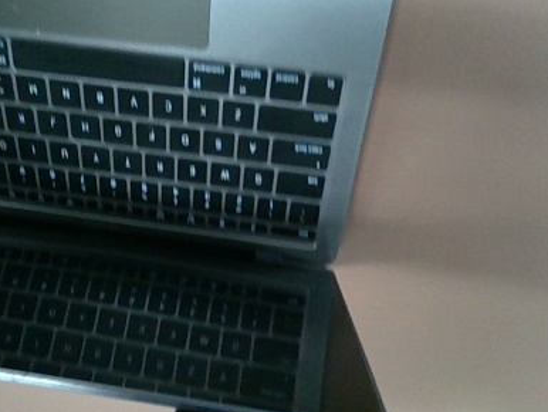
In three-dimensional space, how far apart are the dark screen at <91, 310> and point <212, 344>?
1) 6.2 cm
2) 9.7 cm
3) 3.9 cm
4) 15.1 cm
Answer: 1) 6.2 cm
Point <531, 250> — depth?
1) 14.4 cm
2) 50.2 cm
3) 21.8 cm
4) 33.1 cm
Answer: 4) 33.1 cm
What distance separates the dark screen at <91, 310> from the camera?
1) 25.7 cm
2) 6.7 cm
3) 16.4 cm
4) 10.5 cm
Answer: 1) 25.7 cm
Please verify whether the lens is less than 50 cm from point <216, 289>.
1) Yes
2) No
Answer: 1) Yes
